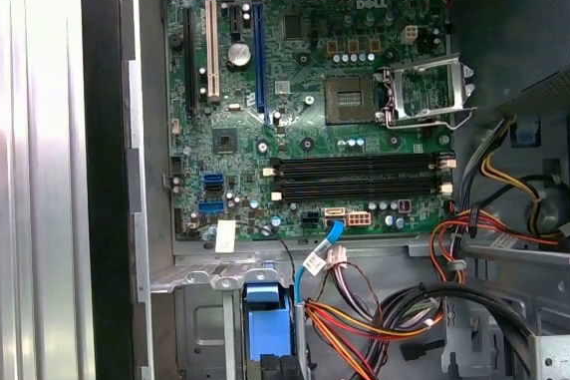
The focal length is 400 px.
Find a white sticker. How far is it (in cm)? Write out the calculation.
Pixel: (225, 238)
Opposite edges: (224, 252), (227, 220)
Span in the image = √((227 − 224)² + (252 − 220)²) = 32 px
Real span ≈ 2.4 cm
Distance from the camera = focal length × real span / span in the image = 400 × 2.4 / 32 = 30.0 cm
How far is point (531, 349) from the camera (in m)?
0.196
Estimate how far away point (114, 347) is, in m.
0.188
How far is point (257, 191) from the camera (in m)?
0.343
